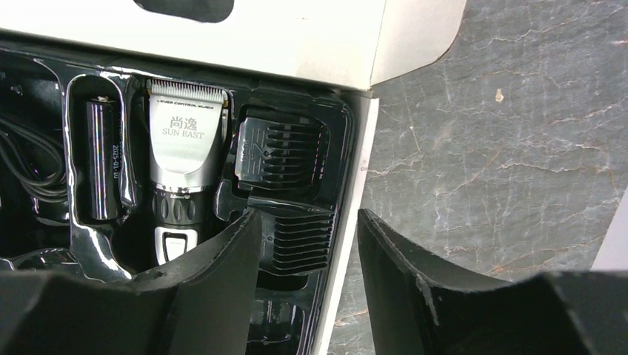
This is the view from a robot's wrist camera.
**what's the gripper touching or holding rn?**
Looks like a black comb attachment.

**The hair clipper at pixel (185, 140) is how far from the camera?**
17.6 centimetres

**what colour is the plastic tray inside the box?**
The plastic tray is black.

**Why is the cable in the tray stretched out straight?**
It isn't straight, the cable in the tray is coiled up.

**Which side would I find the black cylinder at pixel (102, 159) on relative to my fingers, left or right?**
left

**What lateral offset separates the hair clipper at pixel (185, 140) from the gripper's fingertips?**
left: 6.9 centimetres

